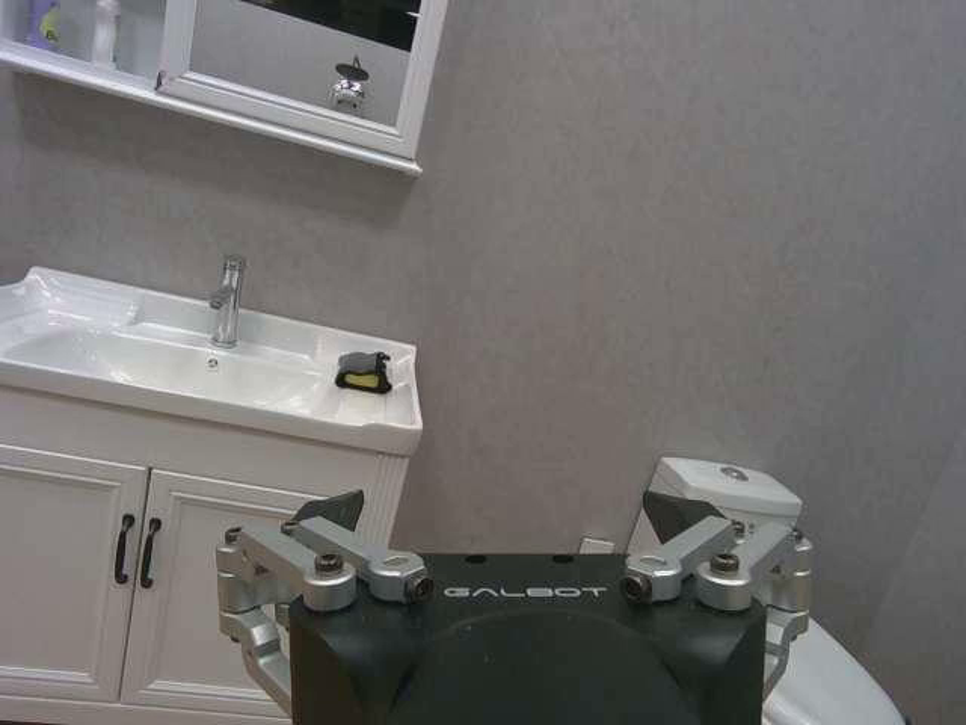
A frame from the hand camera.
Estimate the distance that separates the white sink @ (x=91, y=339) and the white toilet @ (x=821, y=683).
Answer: Best guess: 157.0 cm.
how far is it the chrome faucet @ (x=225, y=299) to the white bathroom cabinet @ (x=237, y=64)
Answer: Somewhere around 43.0 cm.
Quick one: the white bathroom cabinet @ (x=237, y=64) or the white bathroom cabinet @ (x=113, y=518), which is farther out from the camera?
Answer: Looks like the white bathroom cabinet @ (x=237, y=64).
